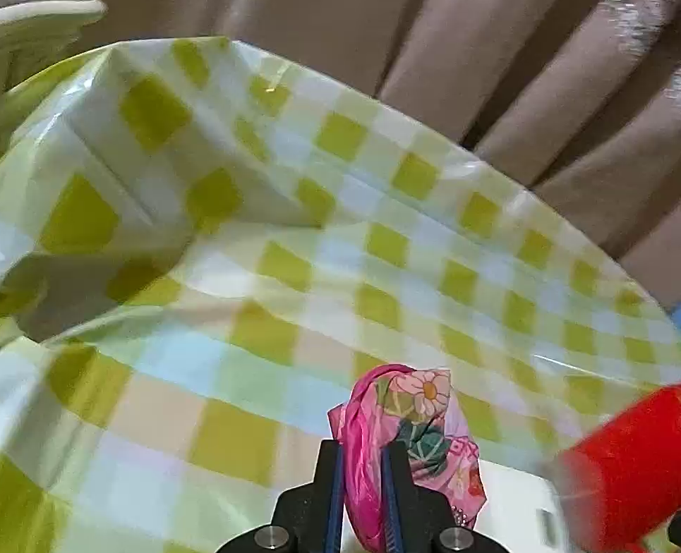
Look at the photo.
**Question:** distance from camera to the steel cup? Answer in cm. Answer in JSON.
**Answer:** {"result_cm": null}

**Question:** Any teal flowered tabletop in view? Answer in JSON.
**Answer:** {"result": false}

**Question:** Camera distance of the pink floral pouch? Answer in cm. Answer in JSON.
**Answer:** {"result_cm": 12.1}

